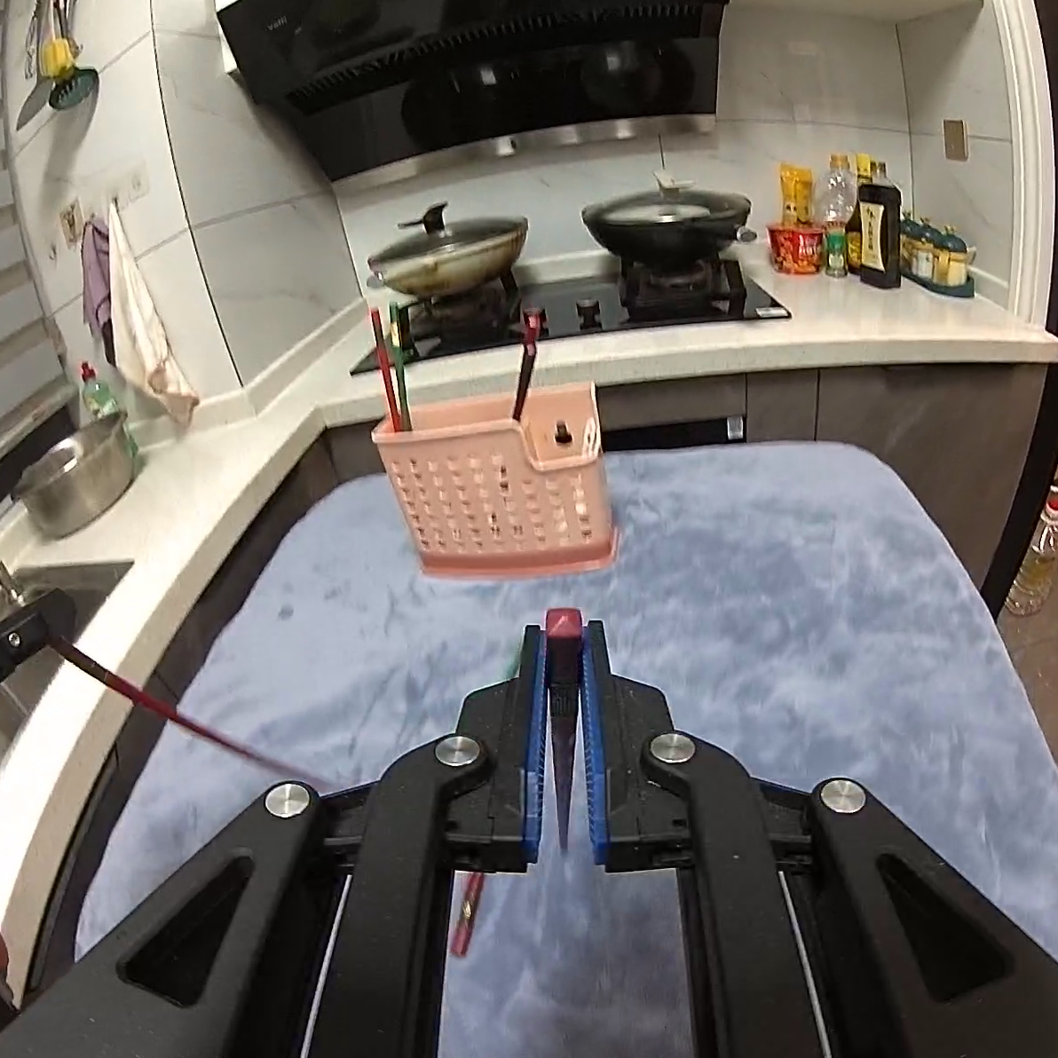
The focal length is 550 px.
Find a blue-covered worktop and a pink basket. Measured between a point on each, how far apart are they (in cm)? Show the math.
Blue-covered worktop: at (785, 587), depth: about 41.5 cm
Pink basket: at (501, 498), depth: about 45.7 cm
Difference across the image: about 24.1 cm
Depth difference = 45.7 - 41.5 = 4.2 cm
Distance = sqrt(difference across the image^2 + depth difference^2) = sqrt(24.1^2 + 4.2^2) = 24.5 cm
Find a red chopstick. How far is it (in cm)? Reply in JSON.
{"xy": [564, 711], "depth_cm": 12.1}
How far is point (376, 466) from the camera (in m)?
0.920
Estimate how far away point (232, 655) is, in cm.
46.5
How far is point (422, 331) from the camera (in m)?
1.011
